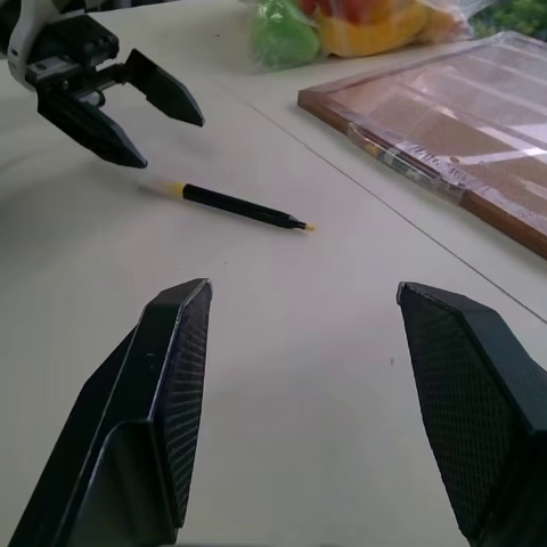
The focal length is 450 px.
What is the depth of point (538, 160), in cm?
41.6
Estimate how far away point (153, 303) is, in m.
0.081
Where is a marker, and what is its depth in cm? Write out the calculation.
Position in the image: (190, 193)
Opposite edges: (150, 181), (314, 228)
Span in the image = √((314 - 150)² + (228 - 181)²) = 171 px
True span ≈ 14.6 cm
Distance from the camera = focal length · true span / span in the image = 450 · 14.6 / 171 = 38.4 cm
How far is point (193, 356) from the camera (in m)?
0.081
